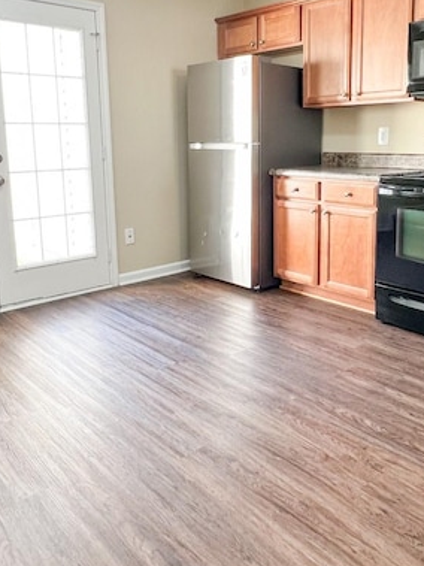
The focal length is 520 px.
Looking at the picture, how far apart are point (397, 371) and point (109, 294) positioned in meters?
2.22

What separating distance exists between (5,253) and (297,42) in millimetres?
2578

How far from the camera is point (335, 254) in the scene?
11.5ft

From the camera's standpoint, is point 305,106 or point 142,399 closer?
point 142,399

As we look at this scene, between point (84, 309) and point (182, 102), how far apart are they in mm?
1895

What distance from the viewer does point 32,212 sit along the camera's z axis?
3.71 meters

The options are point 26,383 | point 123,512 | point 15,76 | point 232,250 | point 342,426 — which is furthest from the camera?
point 232,250

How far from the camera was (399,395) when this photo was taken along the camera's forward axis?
2.39 metres

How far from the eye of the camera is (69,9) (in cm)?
354

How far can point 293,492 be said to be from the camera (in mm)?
1820

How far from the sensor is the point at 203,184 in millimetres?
4185

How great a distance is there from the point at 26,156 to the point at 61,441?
2.15 m

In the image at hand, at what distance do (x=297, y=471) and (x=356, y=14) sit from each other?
9.51ft

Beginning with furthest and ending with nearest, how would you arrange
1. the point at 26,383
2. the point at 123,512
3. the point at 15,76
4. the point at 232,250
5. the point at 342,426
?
the point at 232,250 > the point at 15,76 > the point at 26,383 > the point at 342,426 > the point at 123,512

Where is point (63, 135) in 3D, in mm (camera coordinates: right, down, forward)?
(-1044, -1081, 3716)

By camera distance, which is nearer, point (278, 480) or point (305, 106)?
point (278, 480)

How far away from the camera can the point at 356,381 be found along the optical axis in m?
2.53

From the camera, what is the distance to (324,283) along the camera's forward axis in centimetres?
363

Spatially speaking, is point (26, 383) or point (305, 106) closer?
point (26, 383)

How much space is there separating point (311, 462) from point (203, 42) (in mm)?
3625

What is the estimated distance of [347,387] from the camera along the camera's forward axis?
2.48 metres

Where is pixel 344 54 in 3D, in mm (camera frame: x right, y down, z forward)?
(924, -1604, 3396)

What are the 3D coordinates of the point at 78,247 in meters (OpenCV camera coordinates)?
(-0.98, -0.30, 3.99)
